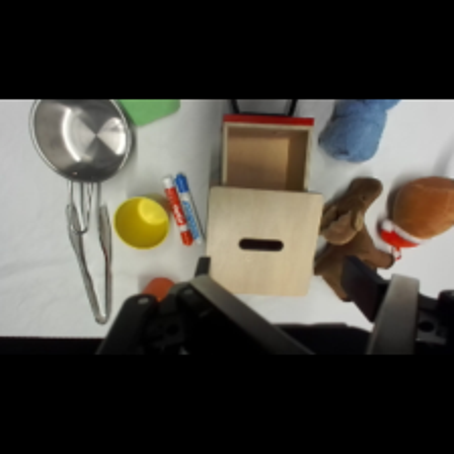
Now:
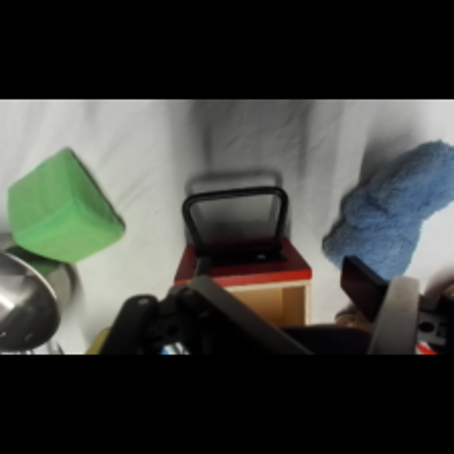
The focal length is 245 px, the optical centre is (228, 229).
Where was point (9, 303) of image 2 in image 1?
[78, 158]
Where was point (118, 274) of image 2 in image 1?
[167, 145]
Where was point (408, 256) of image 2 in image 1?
[376, 137]
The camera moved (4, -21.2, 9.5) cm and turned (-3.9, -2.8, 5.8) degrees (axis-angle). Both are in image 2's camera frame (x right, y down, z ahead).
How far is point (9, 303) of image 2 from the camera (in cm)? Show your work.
Match in image 1: (78, 158)
Lens distortion: small
With the camera's turn undone = (78, 158) rotated by (3.9, 2.8, -5.8) degrees = (84, 157)
Disparity in y = 157 - 303 = -146 px
Pixels from centre = 157 - 229 = -72 px
Depth = (focal length * move down - pixels from centre * move ahead) / disparity = (245 * (-21.2) - (-72) * 9.5) / (-146) = (-5194 - (-684)) / (-146) = -4510 / (-146) = 30.9 cm
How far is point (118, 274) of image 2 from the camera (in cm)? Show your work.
Match in image 1: (167, 145)
Lens distortion: small
With the camera's turn undone = (167, 145) rotated by (3.9, 2.8, -5.8) degrees = (169, 133)
Disparity in y = 133 - 274 = -141 px
Pixels from centre = 133 - 229 = -96 px
Depth = (focal length * move down - pixels from centre * move ahead) / disparity = (245 * (-21.2) - (-96) * 9.5) / (-141) = (-5194 - (-912)) / (-141) = -4282 / (-141) = 30.4 cm
